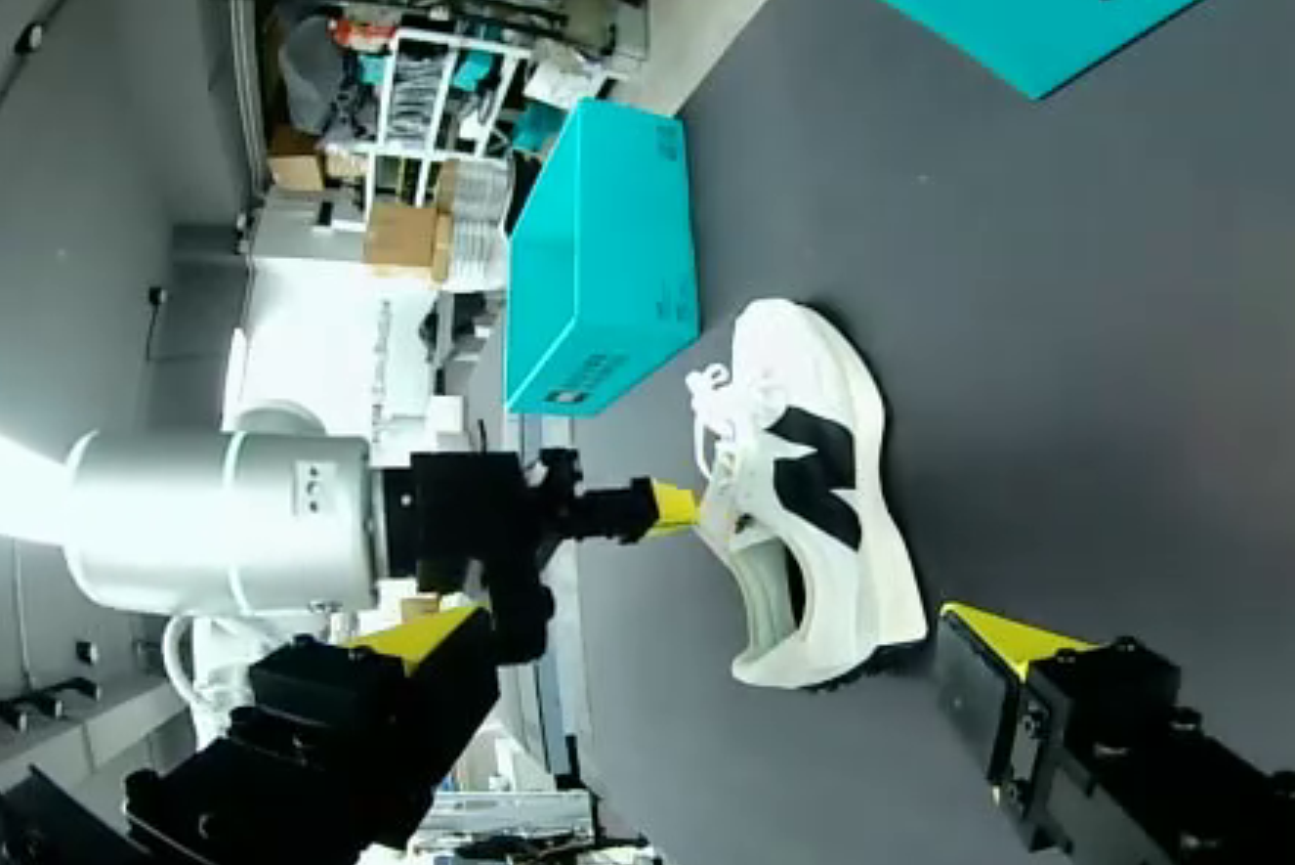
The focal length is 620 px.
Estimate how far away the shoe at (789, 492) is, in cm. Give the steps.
Real size ≈ 12.2 cm
Edge pixels: (700, 511), (881, 474)
Size in pixels = √((881 − 700)² + (511 − 474)²) = 185 px
Distance from the camera = focal length × real size / size in pixels = 620 × 12.2 / 185 = 40.9 cm
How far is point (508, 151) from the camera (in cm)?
379.1
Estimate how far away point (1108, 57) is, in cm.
26.1
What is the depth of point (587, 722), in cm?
94.7
